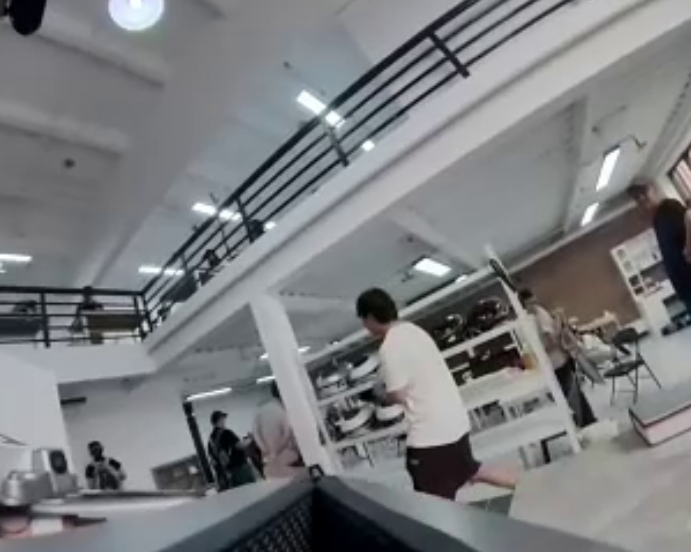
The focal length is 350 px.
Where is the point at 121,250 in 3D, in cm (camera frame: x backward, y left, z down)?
(-577.2, 415.0, -54.0)

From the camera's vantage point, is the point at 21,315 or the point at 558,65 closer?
the point at 558,65

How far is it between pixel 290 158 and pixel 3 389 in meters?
3.362

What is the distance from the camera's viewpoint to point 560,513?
0.570 m

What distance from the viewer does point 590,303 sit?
5.395 meters

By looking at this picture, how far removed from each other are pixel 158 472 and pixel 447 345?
4896mm

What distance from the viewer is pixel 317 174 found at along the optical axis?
3.377 metres

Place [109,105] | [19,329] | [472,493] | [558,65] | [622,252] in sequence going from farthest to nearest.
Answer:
[622,252]
[109,105]
[19,329]
[472,493]
[558,65]

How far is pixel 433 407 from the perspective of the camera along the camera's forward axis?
1659 mm

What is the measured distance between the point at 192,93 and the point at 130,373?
4.073 m

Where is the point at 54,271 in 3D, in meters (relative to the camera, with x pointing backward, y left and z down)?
(-6.239, 6.366, -0.226)

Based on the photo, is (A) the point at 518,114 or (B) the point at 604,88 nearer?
(A) the point at 518,114

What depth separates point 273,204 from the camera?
378.7 cm

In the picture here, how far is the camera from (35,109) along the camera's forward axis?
11.966 feet

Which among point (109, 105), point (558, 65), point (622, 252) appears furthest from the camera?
point (622, 252)

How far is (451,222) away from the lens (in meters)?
4.205

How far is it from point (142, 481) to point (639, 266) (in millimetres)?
8668

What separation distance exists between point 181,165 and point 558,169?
16.789 ft

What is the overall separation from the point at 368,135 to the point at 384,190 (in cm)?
66.2

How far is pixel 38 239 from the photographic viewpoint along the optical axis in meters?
5.340

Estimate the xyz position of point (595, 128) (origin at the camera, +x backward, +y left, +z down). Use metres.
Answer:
(-3.242, -2.667, -1.611)

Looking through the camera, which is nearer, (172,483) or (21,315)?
(21,315)

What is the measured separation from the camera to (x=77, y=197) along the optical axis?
513.8 cm
